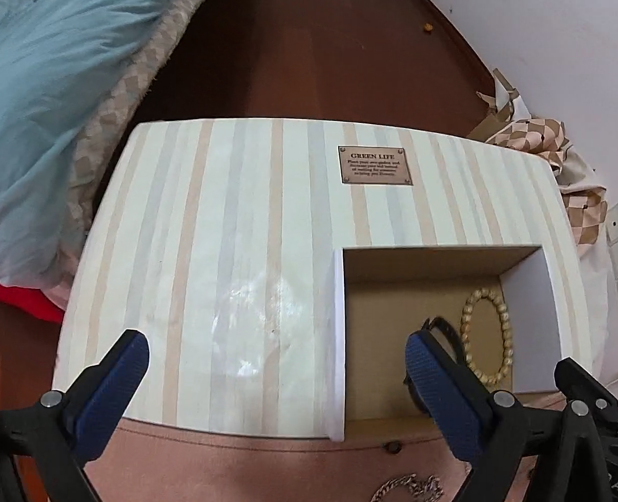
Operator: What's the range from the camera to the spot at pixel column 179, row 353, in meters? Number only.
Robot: 0.235
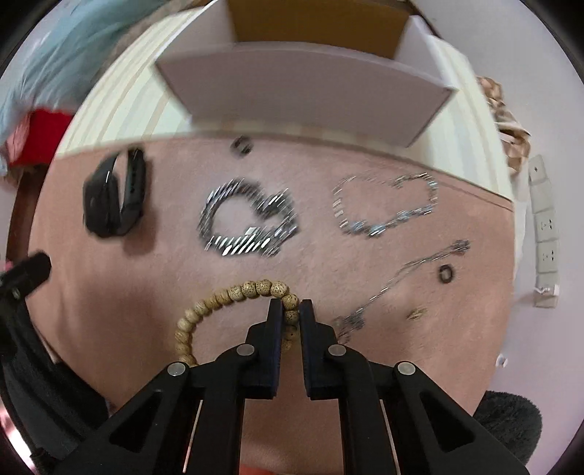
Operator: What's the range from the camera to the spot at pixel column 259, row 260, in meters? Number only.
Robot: 0.130
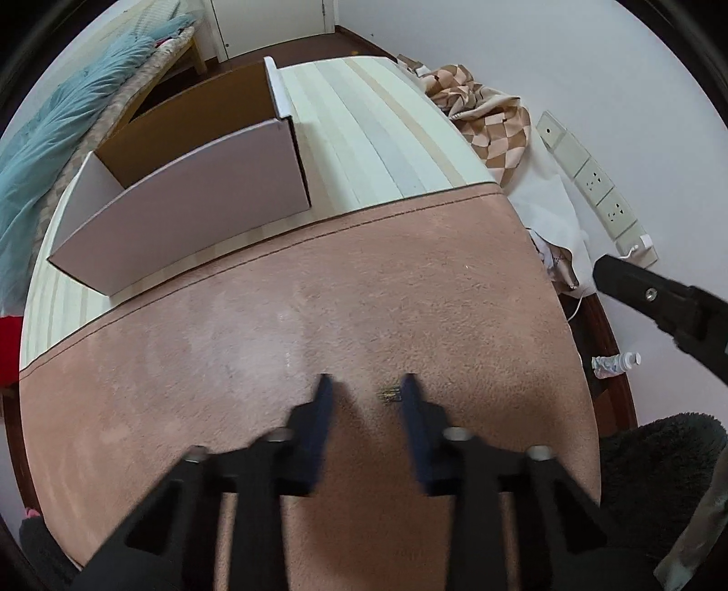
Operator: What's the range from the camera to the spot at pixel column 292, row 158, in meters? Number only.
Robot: 0.125
